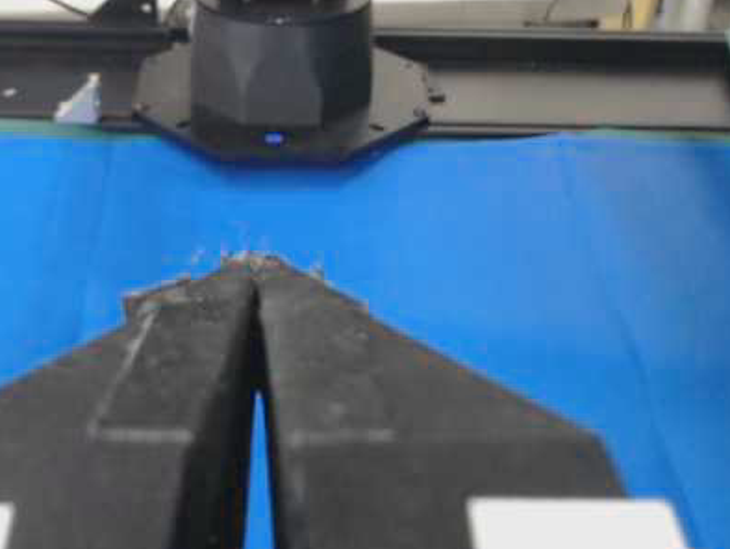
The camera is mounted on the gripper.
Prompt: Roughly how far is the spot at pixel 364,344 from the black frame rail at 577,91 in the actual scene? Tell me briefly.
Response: approx 81.4 cm

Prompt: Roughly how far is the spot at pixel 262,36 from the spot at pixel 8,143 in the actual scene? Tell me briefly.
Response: approx 18.4 cm

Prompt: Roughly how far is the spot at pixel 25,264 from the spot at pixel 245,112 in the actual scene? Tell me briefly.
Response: approx 19.0 cm

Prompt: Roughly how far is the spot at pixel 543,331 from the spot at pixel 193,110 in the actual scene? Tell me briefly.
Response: approx 29.3 cm

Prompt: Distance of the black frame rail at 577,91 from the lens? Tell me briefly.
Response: 89.6 cm from the camera.

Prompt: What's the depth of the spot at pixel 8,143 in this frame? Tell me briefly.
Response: The camera is 77.7 cm from the spot at pixel 8,143.

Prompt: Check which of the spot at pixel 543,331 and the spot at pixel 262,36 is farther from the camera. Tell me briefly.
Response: That's the spot at pixel 262,36.

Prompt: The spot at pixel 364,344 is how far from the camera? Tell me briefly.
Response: 10.9 cm or so.

